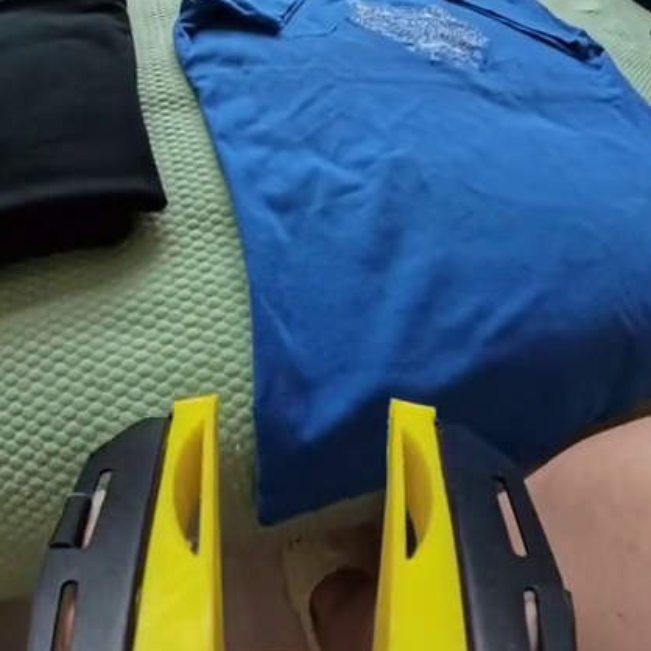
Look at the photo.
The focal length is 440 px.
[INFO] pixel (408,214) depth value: 28.3 centimeters
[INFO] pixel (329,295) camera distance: 25.2 centimeters
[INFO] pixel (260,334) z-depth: 23.4 centimeters
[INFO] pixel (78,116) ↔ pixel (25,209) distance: 8.3 centimeters
